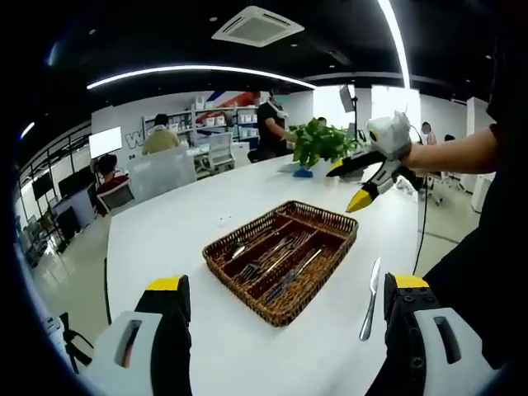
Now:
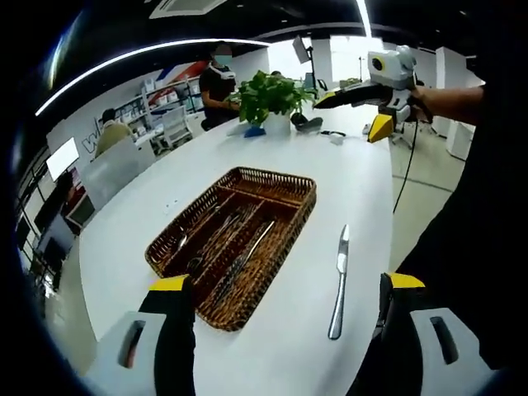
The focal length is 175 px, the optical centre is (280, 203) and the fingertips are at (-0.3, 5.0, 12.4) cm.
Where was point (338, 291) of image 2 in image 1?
[369, 305]
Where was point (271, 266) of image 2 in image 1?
[320, 280]
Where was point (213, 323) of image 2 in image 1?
[265, 317]
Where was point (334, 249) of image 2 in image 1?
[368, 275]
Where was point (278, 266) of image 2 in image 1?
[324, 281]
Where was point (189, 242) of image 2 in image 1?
[247, 251]
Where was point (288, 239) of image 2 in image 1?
[335, 262]
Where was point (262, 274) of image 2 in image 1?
[313, 285]
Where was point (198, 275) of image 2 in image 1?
[254, 278]
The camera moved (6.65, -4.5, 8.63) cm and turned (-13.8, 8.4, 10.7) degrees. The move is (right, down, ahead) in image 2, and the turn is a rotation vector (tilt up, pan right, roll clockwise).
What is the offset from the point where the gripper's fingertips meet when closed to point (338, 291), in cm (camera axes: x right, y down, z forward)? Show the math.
Match in image 1: (369, 305)
Lens distortion: too large to triangulate
Depth ≈ 24.4 cm
Right of the camera ≈ 9.2 cm
Down from the camera ≈ 14.2 cm
Offset = (right, down, depth) - fingertips = (9.2, 14.2, 24.4) - (-0.3, 5.0, 12.4) = (9.5, 9.2, 12.0) cm
Is that point where the fingertips would close? no
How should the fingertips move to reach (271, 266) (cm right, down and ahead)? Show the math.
Match in image 1: (320, 280)
Lens distortion: too large to triangulate
Depth ≈ 26.1 cm
Right of the camera ≈ -1.5 cm
Down from the camera ≈ 9.8 cm
Offset = (right, down, depth) - fingertips = (-1.5, 9.8, 26.1) - (-0.3, 5.0, 12.4) = (-1.2, 4.8, 13.7) cm
Is that point where the fingertips would close? no
